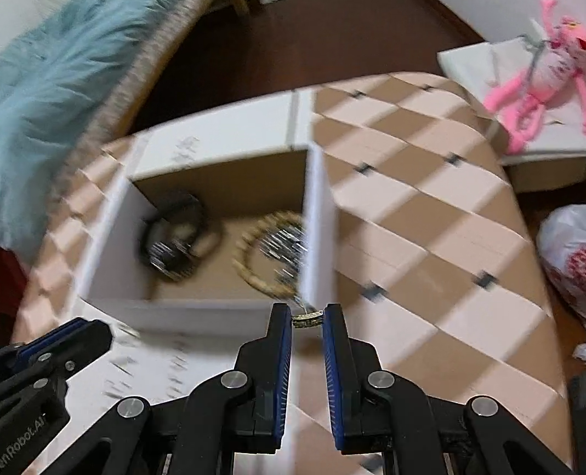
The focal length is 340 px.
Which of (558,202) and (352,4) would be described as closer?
(558,202)

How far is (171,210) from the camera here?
290 mm

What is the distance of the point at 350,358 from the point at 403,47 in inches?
58.53

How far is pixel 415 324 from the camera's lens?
215 millimetres

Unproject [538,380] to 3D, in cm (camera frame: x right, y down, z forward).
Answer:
(16.0, 9.6, 16.4)

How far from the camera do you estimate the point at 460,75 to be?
70.6 centimetres

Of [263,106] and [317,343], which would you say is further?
[263,106]

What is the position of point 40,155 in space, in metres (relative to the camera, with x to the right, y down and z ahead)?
(-0.418, -0.131, 0.431)

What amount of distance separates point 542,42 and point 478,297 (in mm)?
740

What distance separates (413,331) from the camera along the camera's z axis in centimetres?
21.3

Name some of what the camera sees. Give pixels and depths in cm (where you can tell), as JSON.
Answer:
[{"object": "pink plush toy", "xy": [550, 75], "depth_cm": 52.3}, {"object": "small gold ring", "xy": [307, 319]}]

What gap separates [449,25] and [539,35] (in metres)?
0.853

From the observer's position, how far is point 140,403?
64 millimetres

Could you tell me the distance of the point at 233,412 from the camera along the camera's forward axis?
0.071 m

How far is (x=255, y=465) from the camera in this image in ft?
0.626

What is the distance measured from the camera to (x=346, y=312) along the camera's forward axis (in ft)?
0.770

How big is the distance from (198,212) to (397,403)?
249 mm

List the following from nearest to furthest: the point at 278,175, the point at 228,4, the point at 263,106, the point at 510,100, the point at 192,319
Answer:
1. the point at 192,319
2. the point at 278,175
3. the point at 263,106
4. the point at 510,100
5. the point at 228,4
